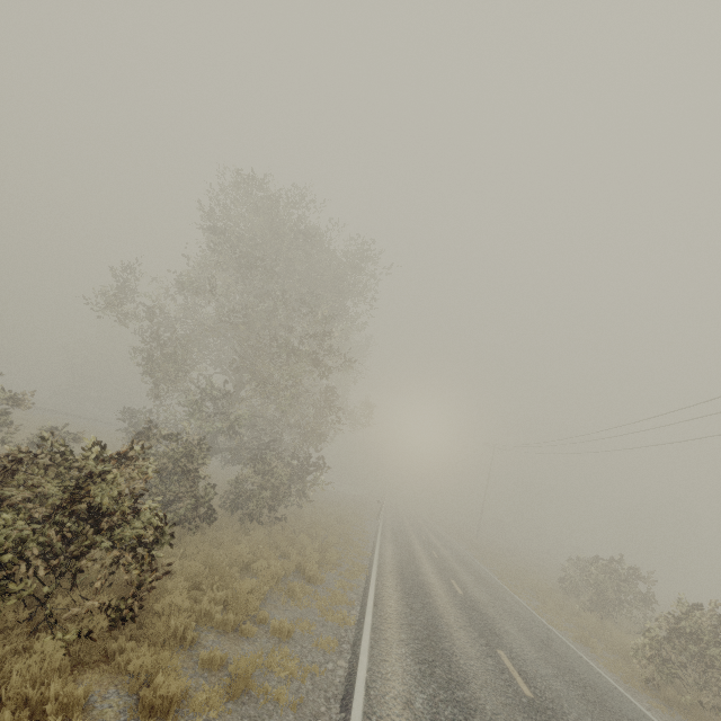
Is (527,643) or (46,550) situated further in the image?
(527,643)

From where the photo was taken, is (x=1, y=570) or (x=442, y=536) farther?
(x=442, y=536)

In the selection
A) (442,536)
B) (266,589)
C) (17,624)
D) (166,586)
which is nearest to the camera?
(17,624)

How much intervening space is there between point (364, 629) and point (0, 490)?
802 cm

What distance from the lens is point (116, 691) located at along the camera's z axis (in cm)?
494

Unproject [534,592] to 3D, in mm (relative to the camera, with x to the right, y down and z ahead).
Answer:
(10320, 13727, 21375)

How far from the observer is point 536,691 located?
26.5 feet

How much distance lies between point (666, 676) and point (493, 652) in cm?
631

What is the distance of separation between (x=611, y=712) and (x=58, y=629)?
11434 millimetres

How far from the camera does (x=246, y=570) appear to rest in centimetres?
1123

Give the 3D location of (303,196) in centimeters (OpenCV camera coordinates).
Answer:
(-314, -904, 1989)

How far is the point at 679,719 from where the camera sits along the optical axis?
382 inches

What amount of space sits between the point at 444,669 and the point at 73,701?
6823 millimetres

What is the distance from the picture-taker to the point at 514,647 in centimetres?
1044

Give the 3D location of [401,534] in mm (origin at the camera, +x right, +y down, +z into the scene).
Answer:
(3131, 13255, 27453)

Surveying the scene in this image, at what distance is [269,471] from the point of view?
1686 centimetres

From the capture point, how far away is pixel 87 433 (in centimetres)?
2917

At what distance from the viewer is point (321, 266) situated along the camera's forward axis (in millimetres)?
21891

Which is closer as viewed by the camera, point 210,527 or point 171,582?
point 171,582

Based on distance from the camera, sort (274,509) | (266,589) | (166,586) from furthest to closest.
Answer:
(274,509) → (266,589) → (166,586)

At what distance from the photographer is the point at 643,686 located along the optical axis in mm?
11227
